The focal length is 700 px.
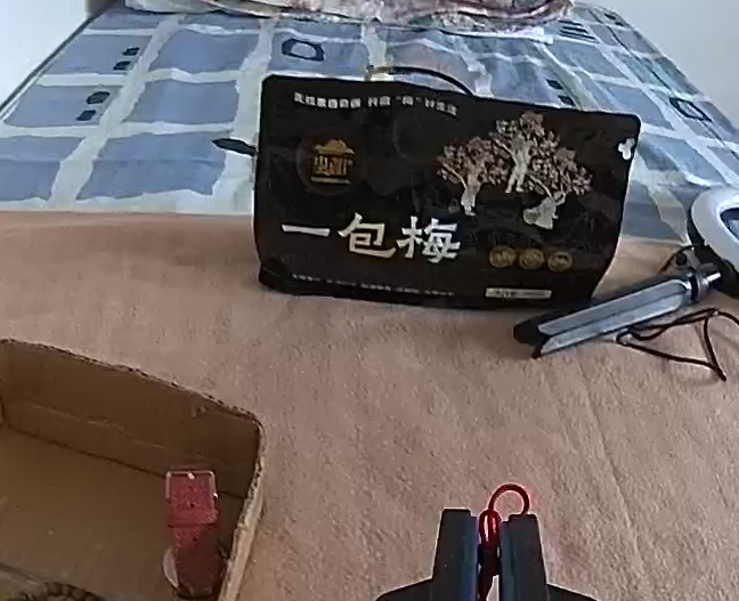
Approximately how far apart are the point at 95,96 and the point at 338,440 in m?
0.571

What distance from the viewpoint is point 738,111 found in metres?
1.670

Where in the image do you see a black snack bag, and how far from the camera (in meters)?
(447, 206), 0.443 meters

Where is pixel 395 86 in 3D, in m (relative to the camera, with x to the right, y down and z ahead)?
(0.012, -0.126, 0.401)

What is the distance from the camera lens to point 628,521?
0.356 meters

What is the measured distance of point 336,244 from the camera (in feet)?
1.479

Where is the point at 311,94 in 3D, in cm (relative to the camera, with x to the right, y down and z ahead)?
(-3.6, -12.1, 40.3)

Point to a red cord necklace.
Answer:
[504,503]

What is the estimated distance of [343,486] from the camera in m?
0.360

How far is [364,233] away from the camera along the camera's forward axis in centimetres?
44.4

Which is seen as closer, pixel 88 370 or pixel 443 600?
pixel 443 600

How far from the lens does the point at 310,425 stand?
1.279ft

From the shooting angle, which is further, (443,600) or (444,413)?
(444,413)

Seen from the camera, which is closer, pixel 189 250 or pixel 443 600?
pixel 443 600

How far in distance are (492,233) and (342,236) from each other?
96mm

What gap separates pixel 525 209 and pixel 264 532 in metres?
0.256

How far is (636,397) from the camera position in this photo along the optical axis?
438 millimetres

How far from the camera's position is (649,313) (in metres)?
0.489

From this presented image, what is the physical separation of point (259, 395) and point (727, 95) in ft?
5.590

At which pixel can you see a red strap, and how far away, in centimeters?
[191, 520], 26.4 centimeters
